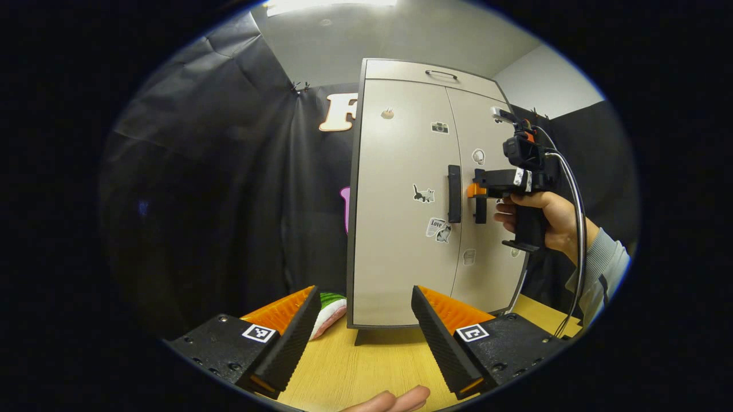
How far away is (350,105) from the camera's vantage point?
2.761 ft

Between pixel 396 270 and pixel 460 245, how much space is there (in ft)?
0.556

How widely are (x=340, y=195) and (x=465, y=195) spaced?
0.588 meters

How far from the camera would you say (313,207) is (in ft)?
2.808

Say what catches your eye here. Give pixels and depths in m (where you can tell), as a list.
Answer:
- grey sleeve (601, 269)
- wooden table (366, 366)
- double-door shoe cabinet (412, 200): 0.400 m

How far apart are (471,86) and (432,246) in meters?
0.614

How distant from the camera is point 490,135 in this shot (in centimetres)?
39.8

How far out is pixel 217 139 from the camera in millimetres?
365

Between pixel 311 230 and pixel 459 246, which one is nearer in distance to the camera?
pixel 459 246

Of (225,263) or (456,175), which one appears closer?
(456,175)

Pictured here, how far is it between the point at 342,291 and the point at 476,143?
0.933 metres

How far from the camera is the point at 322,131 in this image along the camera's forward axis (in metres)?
0.852

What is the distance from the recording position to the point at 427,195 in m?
0.399

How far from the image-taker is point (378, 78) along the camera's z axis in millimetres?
422

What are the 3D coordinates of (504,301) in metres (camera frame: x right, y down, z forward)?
(0.445, 0.340, 0.386)

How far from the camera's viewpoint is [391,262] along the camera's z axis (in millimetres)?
401

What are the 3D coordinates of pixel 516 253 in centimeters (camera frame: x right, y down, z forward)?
(44.3, 14.9, 38.7)

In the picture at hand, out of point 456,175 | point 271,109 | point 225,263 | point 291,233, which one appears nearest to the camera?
point 456,175
